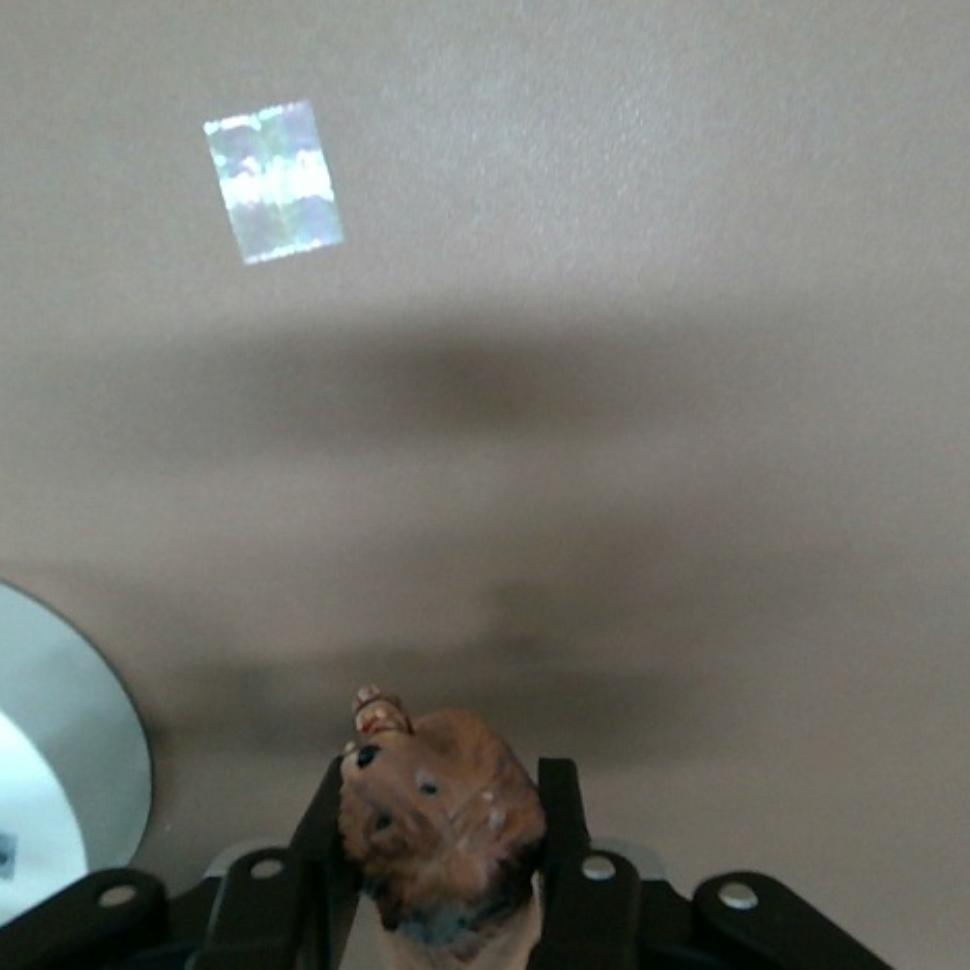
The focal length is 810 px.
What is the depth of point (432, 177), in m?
0.17
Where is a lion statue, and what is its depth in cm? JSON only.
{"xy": [438, 825], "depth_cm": 12.8}
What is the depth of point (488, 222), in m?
0.18
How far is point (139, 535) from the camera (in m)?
0.20
